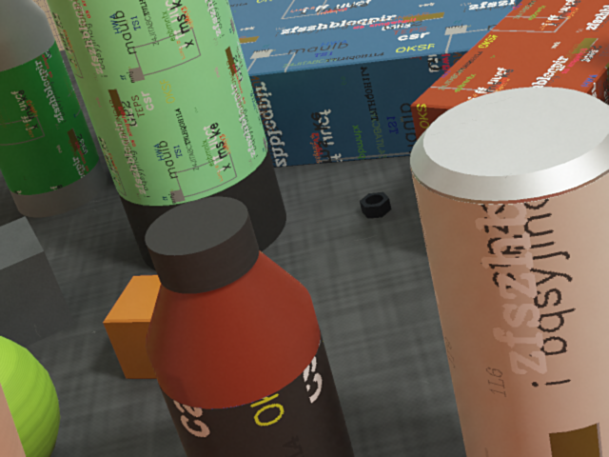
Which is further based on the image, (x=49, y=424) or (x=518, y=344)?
(x=49, y=424)

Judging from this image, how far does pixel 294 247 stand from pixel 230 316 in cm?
20.1

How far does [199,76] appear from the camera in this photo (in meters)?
0.429

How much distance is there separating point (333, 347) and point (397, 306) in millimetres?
34

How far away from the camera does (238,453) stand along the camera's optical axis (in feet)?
0.956

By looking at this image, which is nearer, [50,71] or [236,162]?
[236,162]

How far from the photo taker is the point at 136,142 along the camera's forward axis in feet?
1.441

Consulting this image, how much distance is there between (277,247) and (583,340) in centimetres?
25.1

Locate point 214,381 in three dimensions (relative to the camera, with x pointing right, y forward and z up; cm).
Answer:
(-2.5, 27.7, -4.3)

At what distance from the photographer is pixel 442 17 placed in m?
0.529

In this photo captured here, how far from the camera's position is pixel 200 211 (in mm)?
287

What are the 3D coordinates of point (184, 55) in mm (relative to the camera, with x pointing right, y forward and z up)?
(-51, 422, 73)

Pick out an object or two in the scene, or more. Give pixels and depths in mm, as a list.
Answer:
- nut [375,205]: 479 mm

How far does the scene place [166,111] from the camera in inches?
16.92

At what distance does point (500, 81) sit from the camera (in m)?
0.401

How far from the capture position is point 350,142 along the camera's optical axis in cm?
53.0

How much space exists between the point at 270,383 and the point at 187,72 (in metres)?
0.186
